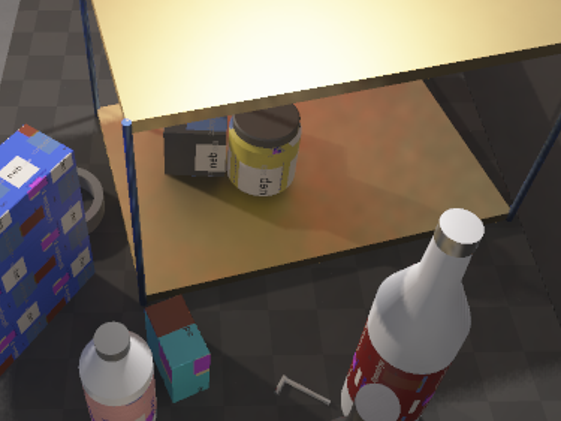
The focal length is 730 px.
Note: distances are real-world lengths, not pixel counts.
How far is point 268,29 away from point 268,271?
0.959ft

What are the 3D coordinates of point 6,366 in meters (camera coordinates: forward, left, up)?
(0.739, 0.278, -0.159)

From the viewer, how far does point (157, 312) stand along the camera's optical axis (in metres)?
0.71

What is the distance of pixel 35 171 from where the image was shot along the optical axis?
0.64 metres

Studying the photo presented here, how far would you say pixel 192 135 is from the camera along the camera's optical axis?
84.2 centimetres

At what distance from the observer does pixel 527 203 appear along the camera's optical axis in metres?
1.21

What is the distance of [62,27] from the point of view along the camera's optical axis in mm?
1070

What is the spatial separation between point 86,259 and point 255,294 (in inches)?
7.47

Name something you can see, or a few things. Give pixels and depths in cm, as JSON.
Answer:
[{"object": "box", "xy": [177, 348], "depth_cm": 69.4}, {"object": "bottle", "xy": [118, 384], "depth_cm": 62.5}]

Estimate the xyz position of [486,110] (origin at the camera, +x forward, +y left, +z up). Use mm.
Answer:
(1345, -365, 180)

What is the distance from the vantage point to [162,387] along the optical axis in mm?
751

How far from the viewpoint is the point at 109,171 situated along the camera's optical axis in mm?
911

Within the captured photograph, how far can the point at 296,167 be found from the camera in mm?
925

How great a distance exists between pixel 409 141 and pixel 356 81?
0.35m
